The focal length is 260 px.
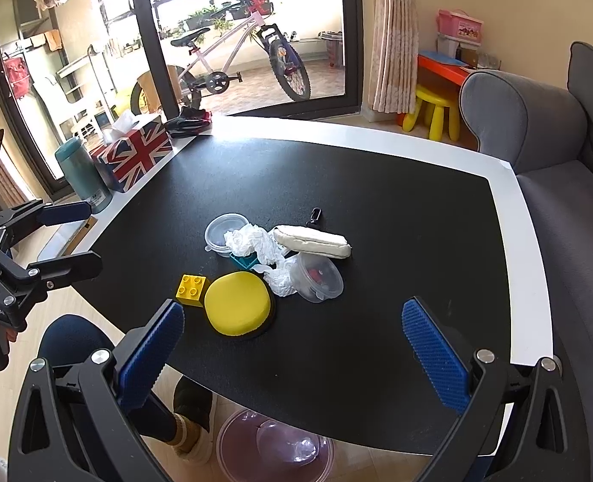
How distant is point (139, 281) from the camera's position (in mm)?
316

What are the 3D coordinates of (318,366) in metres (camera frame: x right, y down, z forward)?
(0.022, 0.123, 0.237)

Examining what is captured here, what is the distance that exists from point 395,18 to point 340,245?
4.066 feet

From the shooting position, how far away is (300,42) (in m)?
2.118

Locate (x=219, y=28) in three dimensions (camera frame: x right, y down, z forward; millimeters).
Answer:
(-471, -1297, 1174)

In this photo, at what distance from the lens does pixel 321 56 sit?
7.390 ft

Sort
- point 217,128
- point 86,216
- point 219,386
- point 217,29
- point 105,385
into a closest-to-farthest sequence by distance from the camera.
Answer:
point 105,385 < point 86,216 < point 219,386 < point 217,128 < point 217,29

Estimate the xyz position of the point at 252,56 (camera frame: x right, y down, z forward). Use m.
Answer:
(-0.279, -1.194, 1.384)

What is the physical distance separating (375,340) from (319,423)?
0.101 m

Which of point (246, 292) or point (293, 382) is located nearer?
point (293, 382)

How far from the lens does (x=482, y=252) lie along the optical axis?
0.295 metres

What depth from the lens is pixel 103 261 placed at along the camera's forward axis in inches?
13.49

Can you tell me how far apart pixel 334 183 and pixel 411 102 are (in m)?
1.118

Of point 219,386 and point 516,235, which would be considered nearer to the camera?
point 219,386

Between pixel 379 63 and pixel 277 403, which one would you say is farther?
pixel 379 63

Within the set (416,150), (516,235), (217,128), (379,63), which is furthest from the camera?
(379,63)

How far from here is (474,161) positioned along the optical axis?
0.422 m

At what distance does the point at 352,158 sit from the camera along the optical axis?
445mm

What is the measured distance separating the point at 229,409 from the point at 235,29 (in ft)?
6.125

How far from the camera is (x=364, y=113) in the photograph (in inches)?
56.77

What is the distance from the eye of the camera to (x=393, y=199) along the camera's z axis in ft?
1.217

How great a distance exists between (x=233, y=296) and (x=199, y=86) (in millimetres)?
1601

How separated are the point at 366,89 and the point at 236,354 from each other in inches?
60.42
